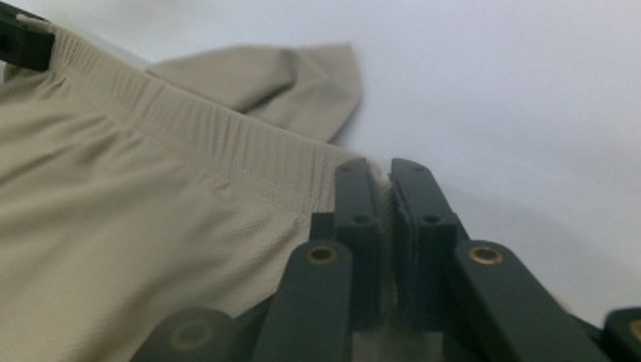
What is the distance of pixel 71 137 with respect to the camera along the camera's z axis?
19.5 cm

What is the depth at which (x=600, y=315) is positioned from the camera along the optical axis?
11.6 centimetres

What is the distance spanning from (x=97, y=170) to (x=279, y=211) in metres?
0.093

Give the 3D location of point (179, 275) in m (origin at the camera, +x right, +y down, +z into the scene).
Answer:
(-0.045, 0.030, 0.132)

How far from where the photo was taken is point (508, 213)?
0.461 feet

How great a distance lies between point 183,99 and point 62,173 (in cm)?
6.3

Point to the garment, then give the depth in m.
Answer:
(124, 213), 0.162 m

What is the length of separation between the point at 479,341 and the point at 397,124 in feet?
0.408

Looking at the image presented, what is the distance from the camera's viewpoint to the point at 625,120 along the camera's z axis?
0.492ft

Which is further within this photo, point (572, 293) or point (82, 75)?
point (82, 75)

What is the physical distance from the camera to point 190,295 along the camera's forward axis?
0.127 metres

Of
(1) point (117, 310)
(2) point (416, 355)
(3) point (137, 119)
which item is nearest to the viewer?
(2) point (416, 355)

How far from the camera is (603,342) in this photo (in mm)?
53

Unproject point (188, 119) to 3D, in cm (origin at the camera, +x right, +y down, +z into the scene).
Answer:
(-5.8, -2.7, 17.7)

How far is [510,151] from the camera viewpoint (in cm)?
15.4

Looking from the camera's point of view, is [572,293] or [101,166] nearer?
[572,293]

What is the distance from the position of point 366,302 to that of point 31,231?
0.496 feet

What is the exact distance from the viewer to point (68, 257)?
14.8cm
